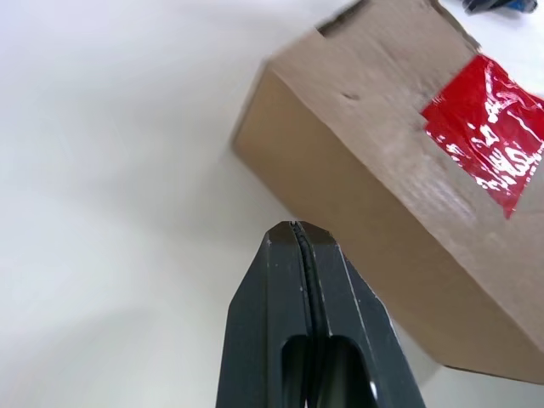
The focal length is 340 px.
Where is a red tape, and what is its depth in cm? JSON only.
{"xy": [486, 122], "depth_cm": 13.5}
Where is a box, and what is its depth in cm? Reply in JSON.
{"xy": [331, 133], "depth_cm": 11.1}
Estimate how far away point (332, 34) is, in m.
0.126
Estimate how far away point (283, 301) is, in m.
0.060
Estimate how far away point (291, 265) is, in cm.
6.8
